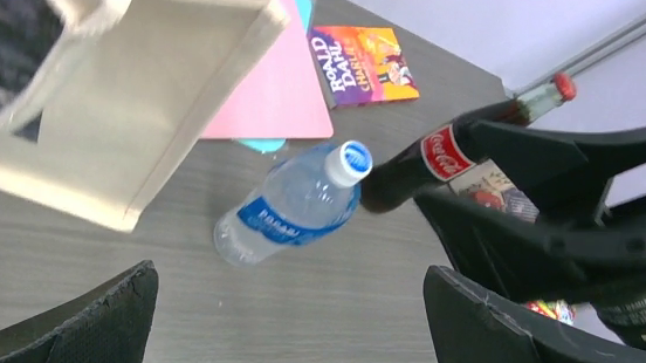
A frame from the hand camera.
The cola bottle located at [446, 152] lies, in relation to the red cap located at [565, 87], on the left side of it in the image.
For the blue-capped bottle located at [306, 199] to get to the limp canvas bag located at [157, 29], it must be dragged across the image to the left.
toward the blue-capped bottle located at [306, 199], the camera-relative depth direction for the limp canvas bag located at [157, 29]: farther
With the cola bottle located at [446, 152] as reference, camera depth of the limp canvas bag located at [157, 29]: closer.
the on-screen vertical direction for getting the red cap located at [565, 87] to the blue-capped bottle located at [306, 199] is down
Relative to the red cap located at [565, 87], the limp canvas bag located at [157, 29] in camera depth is closer.
